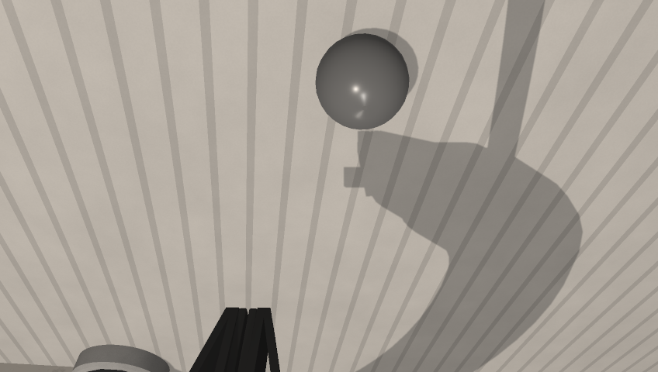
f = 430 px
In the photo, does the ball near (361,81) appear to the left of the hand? nope
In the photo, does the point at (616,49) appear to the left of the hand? nope
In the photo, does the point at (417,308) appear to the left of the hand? nope
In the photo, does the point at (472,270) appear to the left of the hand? nope
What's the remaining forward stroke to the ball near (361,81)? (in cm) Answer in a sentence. Counting only the direction the gripper points, the ball near (361,81) is ahead of the jaw tips by 9.4cm.
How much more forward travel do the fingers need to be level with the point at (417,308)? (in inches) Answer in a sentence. In the pointing direction, the distance still to close between the jaws and the point at (417,308) is 5.8in.
